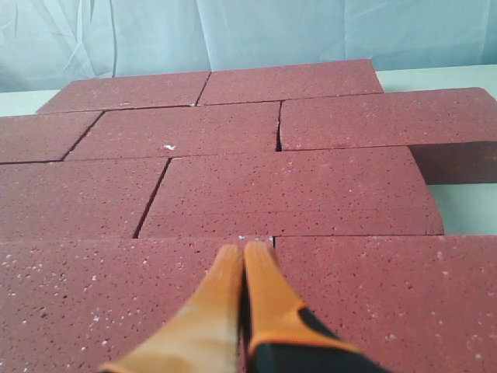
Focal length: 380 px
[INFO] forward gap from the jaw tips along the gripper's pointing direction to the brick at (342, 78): 0.423 metres
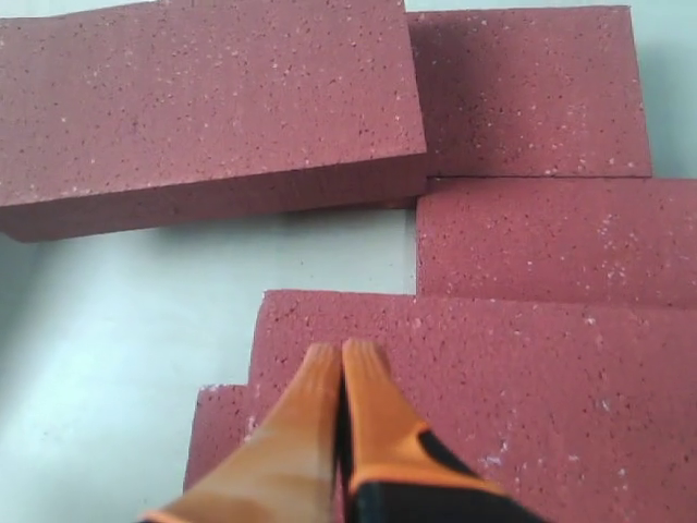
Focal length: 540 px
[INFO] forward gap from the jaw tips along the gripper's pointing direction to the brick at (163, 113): 0.182 metres
